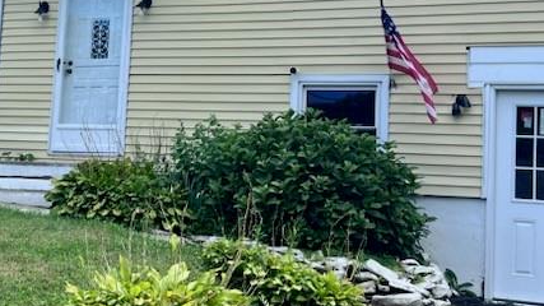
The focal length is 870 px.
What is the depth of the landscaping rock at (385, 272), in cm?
694.9
